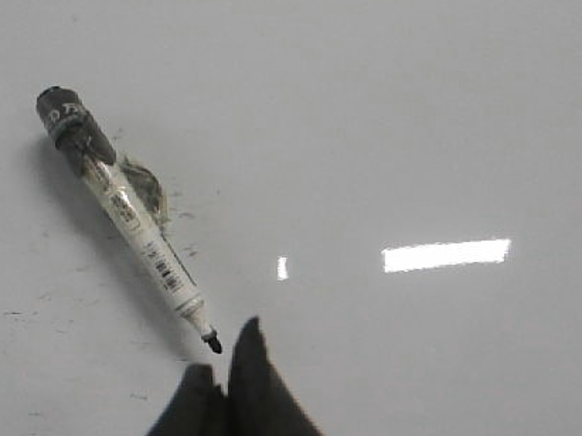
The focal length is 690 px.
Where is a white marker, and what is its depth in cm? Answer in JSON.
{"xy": [72, 129], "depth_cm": 30.0}
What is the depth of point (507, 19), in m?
0.335
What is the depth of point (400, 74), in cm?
33.3
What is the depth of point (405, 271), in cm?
32.5
